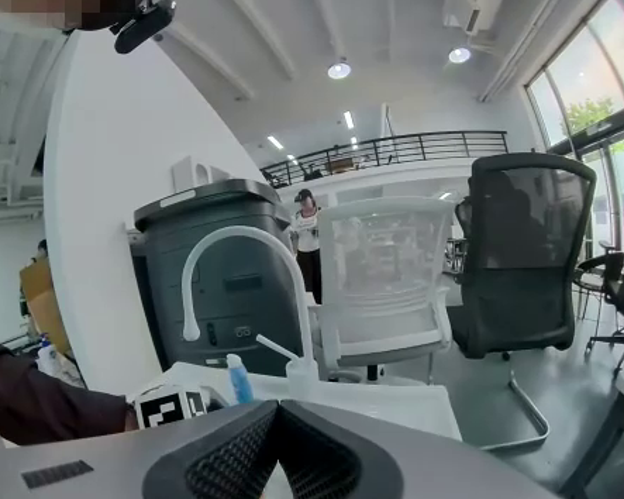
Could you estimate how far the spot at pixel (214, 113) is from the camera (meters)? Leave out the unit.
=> 2.44
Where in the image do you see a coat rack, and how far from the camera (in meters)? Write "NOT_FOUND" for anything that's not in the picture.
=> NOT_FOUND
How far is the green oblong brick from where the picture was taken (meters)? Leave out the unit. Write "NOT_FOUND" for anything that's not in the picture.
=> NOT_FOUND
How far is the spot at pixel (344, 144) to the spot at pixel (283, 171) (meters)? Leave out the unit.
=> 1.70
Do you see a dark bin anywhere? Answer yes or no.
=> yes
